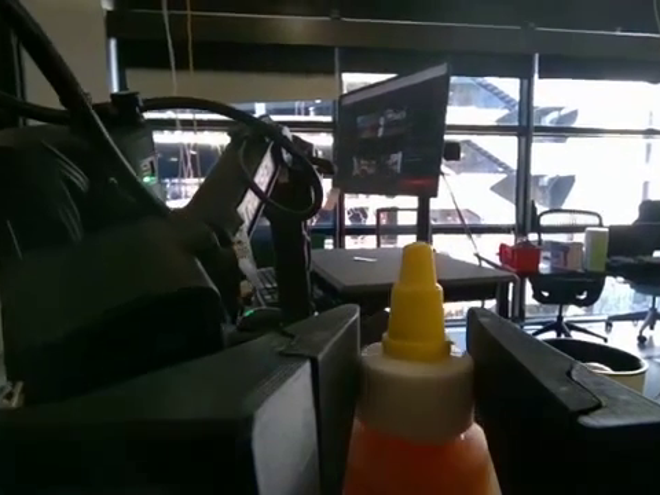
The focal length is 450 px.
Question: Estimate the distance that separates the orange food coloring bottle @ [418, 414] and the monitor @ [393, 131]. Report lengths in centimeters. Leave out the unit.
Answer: 116.8

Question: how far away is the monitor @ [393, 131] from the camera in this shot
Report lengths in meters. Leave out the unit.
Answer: 1.190

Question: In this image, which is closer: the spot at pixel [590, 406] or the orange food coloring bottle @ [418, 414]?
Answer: spot at pixel [590, 406]

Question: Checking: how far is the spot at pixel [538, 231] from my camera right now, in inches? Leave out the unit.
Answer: 120.0

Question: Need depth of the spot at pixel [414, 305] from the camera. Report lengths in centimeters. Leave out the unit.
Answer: 9.6

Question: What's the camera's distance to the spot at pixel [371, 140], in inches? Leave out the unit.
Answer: 50.4

